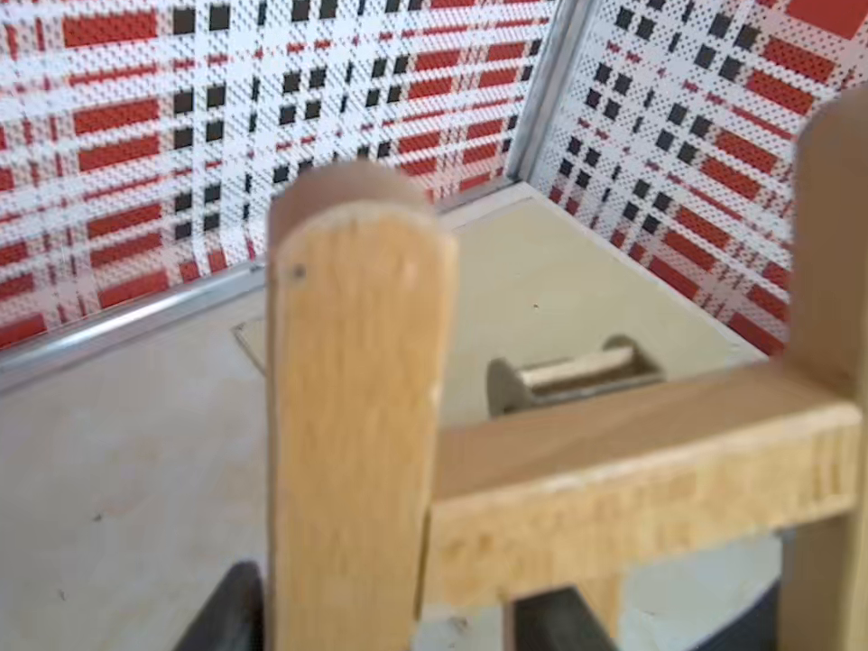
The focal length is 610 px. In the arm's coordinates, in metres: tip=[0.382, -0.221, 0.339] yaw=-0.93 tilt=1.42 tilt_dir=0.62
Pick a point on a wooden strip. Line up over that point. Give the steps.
Wooden strip: at (580, 490)
Where the gripper would land: (389, 593)
Offset right in the picture ≈ 0.018 m
Offset up in the picture ≈ -0.005 m, ignoring height (the point only appears above the landing spot because of the viewpoint)
Picture right, in the arm's axes = (cos(yaw), sin(yaw)) = (cos(-0.93), sin(-0.93)) = (0.598, -0.802)
Picture up, in the arm's axes = (-sin(yaw), cos(yaw)) = (0.802, 0.598)
Move = offset right × picture right + offset up × picture up = 0.018 × (0.598, -0.802) + (-0.005) × (0.802, 0.598) = (0.007, -0.017) m
Target = tip + move = (0.382, -0.221) + (0.007, -0.017) = (0.389, -0.238) m
Distance to move = √(0.007² + (-0.017)²) = 0.018 m
Lined up already (within 0.02 m)? 0.018 < 0.02, so yes
